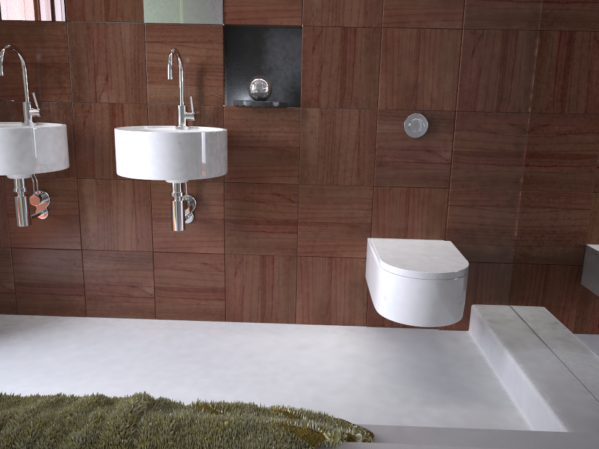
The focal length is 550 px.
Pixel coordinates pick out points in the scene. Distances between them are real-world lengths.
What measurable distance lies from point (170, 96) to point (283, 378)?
121 cm

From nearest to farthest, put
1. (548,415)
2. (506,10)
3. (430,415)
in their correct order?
(548,415) → (430,415) → (506,10)

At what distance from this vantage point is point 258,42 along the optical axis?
7.54 feet

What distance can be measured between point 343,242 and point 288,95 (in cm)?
68

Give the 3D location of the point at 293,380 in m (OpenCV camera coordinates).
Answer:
(-0.02, 0.56, 1.97)

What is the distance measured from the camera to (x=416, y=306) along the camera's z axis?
1.85 m

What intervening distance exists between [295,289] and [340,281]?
205 millimetres

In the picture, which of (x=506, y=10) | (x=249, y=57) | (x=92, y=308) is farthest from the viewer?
(x=92, y=308)

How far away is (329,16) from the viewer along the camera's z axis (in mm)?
2156

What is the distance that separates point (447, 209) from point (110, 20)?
1.58 m

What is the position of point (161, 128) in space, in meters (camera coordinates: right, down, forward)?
(-0.56, -0.39, 2.24)

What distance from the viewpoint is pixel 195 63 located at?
2.21m

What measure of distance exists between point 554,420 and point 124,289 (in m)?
1.77

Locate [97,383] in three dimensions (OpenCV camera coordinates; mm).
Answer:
(-709, 557, 1922)

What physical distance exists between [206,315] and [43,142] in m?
0.99

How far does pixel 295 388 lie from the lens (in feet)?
6.29

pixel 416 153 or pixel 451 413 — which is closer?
pixel 451 413

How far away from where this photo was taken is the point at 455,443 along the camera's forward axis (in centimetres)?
89

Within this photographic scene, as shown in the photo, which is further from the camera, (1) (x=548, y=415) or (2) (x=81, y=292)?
(2) (x=81, y=292)

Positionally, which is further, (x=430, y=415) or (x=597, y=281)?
(x=430, y=415)

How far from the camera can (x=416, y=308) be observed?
185 centimetres

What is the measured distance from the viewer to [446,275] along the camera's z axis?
71.6 inches

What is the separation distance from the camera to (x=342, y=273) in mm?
2395
